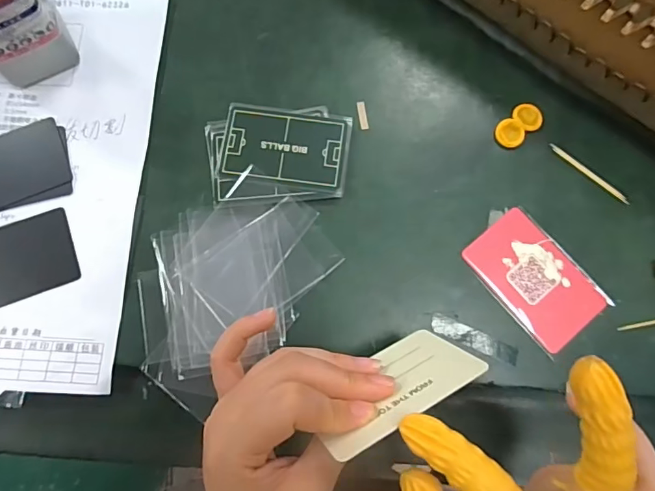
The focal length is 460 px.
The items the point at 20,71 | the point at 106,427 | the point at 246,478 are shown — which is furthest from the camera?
the point at 20,71

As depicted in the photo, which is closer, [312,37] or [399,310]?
[399,310]

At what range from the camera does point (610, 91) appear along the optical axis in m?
0.31

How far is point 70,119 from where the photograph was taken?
0.33m

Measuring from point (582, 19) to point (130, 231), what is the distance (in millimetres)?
322

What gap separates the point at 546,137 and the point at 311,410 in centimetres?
26.1

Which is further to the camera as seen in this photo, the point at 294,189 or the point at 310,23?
the point at 310,23

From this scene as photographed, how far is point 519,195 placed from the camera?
12.93 inches

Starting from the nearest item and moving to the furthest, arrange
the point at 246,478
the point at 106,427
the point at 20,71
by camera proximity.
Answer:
1. the point at 246,478
2. the point at 106,427
3. the point at 20,71

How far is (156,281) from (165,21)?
201mm

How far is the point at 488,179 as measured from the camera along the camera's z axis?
330 mm

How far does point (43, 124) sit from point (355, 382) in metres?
0.28

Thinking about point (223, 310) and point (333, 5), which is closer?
point (223, 310)

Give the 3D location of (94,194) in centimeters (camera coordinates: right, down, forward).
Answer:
(-16.2, -3.6, 31.6)

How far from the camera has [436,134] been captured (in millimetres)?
335

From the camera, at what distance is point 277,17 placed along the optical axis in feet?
1.15

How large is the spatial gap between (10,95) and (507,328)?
1.277ft

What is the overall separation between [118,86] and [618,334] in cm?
38.6

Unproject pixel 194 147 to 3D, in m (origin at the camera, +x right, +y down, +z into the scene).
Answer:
(-0.095, -0.070, 0.324)

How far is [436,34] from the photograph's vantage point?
35.1 cm

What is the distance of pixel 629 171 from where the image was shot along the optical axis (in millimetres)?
331

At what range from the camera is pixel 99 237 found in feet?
1.01

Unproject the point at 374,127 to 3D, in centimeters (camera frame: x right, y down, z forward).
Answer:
(3.4, -8.6, 33.4)
